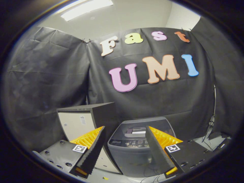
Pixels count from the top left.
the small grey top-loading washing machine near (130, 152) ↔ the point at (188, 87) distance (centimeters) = 80.8
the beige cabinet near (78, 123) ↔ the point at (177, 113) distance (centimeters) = 83.6
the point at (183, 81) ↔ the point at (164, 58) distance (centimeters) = 32.8
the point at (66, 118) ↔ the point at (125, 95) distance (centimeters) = 57.6
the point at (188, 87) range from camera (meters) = 0.633
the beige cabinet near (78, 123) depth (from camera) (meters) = 0.401
